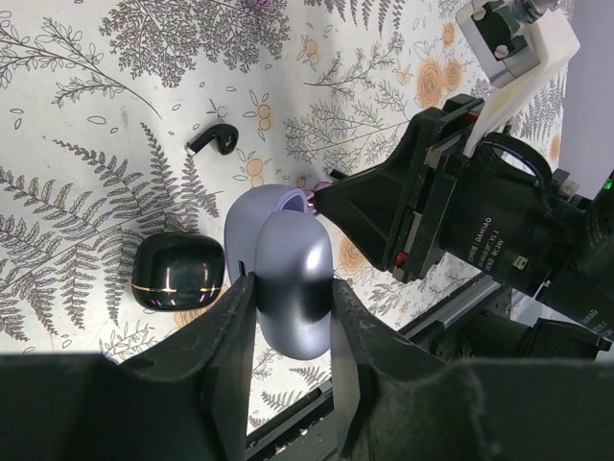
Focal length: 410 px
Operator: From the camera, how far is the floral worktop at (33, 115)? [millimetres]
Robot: around 185 millimetres
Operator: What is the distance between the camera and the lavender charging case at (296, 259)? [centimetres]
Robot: around 13.4 centimetres
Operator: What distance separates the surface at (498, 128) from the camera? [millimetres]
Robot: around 219 millimetres
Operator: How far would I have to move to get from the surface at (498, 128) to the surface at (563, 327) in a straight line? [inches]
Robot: around 12.8 inches
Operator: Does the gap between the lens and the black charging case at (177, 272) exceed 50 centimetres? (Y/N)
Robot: N
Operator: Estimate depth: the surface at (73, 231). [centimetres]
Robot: around 20.5 centimetres
